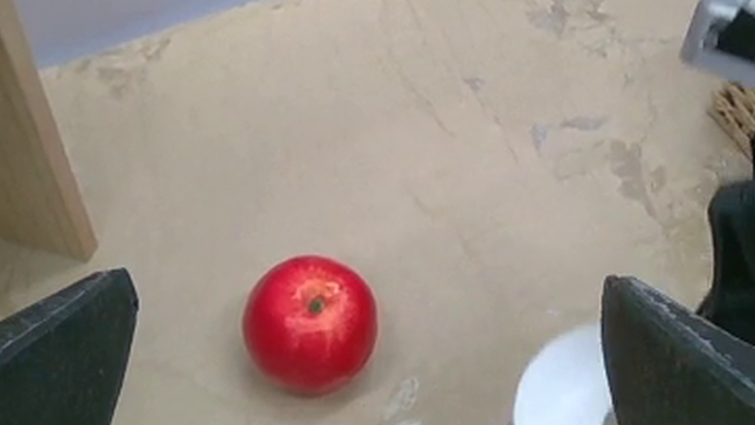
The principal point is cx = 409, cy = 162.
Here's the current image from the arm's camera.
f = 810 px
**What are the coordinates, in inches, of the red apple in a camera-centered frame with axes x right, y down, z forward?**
-2.1, 3.2, 17.3

